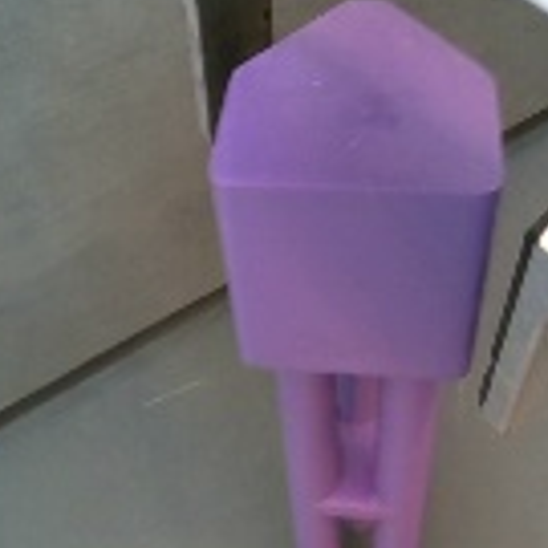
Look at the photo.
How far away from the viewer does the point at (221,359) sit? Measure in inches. 11.3
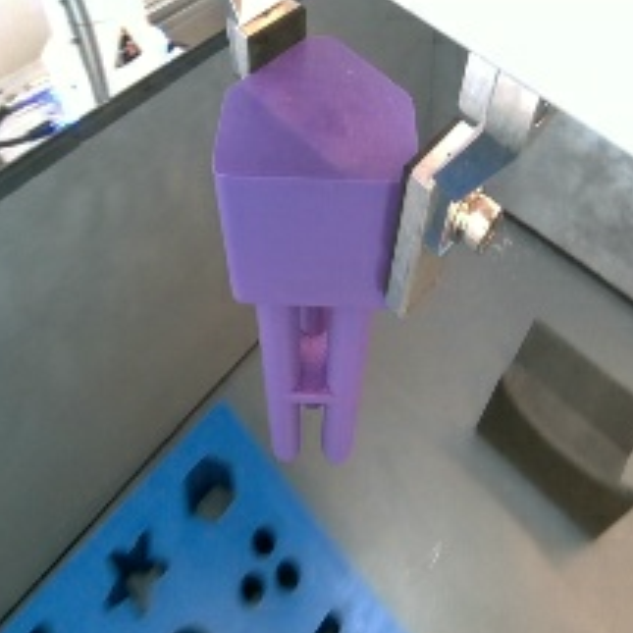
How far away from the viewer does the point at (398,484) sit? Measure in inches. 16.7
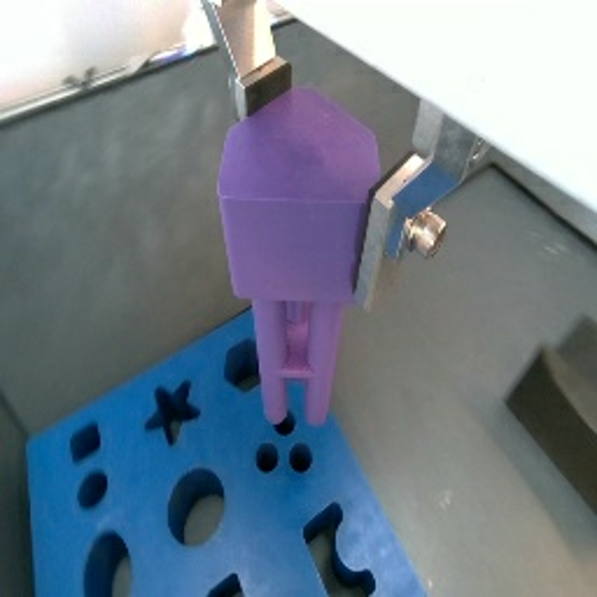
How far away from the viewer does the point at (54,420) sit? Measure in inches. 13.7
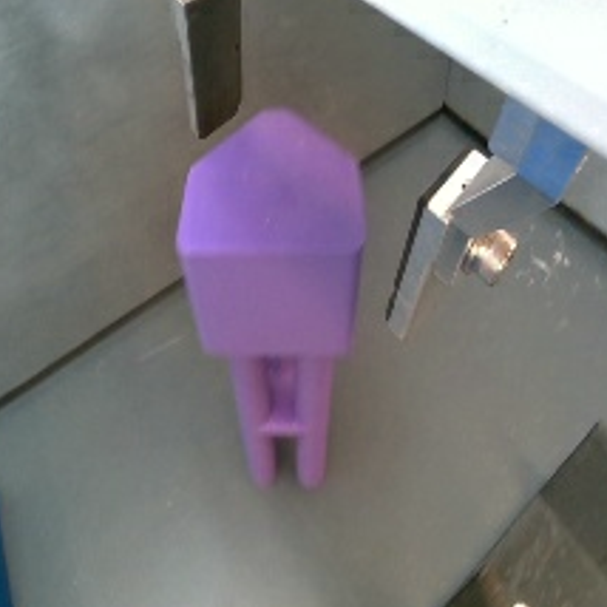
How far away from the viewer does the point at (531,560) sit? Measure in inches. 8.7
